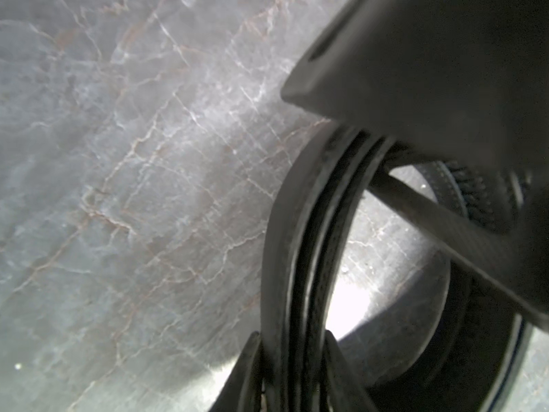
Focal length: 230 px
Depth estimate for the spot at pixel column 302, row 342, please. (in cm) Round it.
It's about 7 centimeters away.
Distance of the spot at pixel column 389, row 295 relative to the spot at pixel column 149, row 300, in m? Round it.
Roughly 0.11 meters.
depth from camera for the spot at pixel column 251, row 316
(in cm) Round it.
Roughly 10 centimeters from the viewpoint.
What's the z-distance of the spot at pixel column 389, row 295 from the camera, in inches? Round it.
It's 5 inches away.
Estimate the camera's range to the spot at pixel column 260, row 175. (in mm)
Close to 102 millimeters.
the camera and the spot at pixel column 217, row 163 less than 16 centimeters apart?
Yes
